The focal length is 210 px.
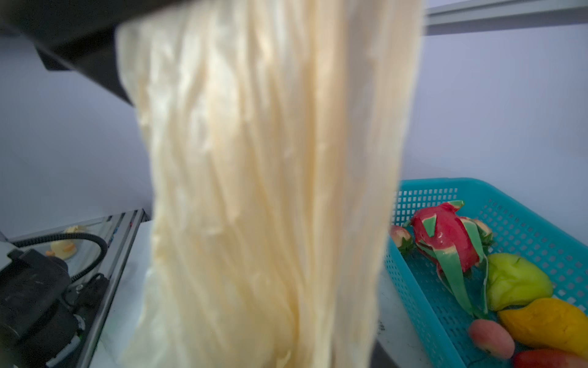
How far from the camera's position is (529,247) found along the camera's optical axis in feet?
1.089

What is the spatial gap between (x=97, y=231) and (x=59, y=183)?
0.134 metres

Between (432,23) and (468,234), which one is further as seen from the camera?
(432,23)

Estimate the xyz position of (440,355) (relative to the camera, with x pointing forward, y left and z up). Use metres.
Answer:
(0.197, -0.144, -0.158)

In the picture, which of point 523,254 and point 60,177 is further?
point 60,177

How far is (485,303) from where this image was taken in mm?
290

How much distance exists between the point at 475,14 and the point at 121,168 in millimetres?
816

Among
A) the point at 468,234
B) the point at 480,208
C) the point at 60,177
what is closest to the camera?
the point at 468,234

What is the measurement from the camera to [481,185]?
410 millimetres

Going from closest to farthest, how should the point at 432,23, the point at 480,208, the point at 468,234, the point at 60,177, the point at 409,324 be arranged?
the point at 409,324 → the point at 468,234 → the point at 480,208 → the point at 432,23 → the point at 60,177

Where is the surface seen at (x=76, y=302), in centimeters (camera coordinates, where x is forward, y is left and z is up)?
(32.7, 34.0, -18.5)

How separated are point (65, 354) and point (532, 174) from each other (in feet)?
2.556

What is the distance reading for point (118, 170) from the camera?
51.8cm

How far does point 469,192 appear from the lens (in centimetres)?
42.5

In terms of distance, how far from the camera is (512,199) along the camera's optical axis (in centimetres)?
36.9

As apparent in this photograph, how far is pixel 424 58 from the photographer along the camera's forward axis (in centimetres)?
50.1

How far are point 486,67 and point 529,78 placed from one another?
69mm

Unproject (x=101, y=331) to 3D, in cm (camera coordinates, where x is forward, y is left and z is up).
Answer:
(32.3, 29.6, -22.6)

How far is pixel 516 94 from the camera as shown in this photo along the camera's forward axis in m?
0.364

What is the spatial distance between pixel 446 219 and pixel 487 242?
0.315 ft

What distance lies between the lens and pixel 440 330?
0.202m

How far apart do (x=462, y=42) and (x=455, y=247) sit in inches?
15.20
